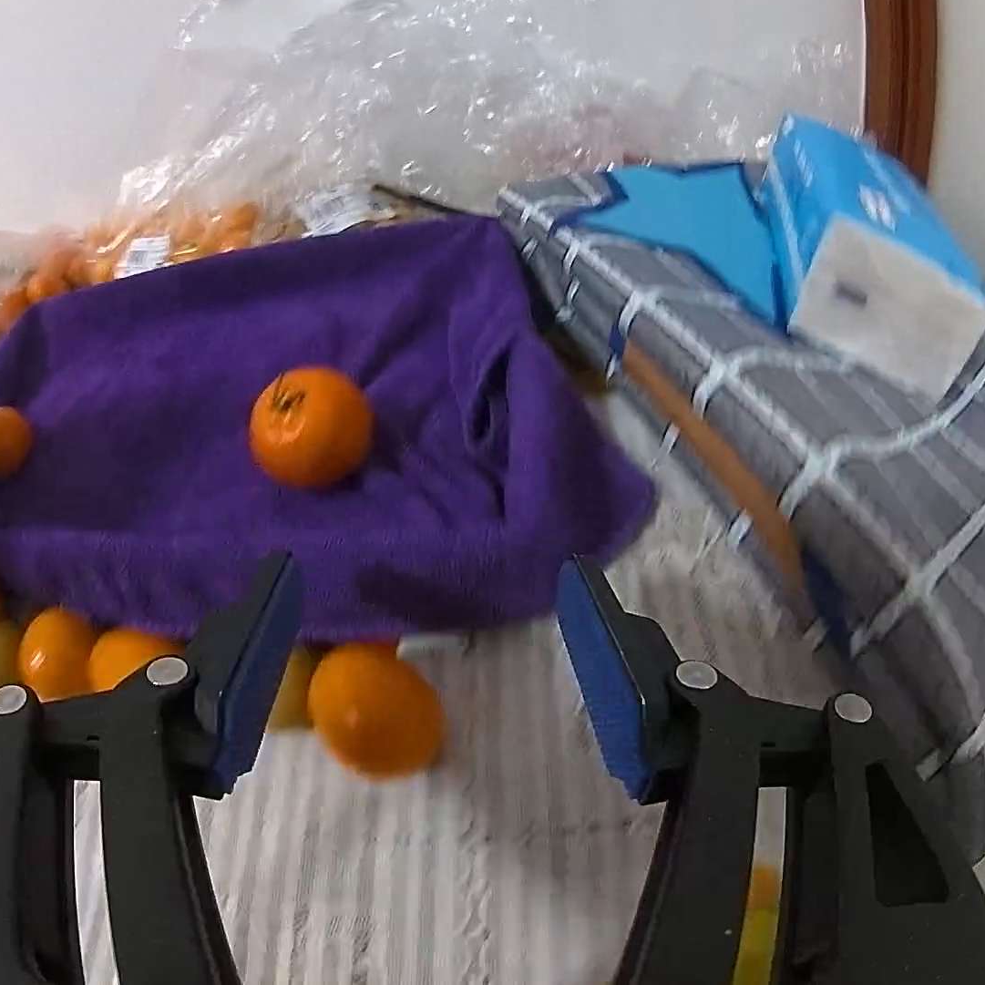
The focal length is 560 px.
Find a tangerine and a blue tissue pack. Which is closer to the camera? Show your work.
Tangerine: at (311, 425), depth ≈ 17.9 cm
Blue tissue pack: at (875, 274), depth ≈ 15.3 cm
Depths: 15.3 < 17.9
Closer: blue tissue pack
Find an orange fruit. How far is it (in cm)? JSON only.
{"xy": [378, 708], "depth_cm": 11.7}
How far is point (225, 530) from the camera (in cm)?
19.2
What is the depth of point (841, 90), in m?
0.335
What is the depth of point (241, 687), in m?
0.074
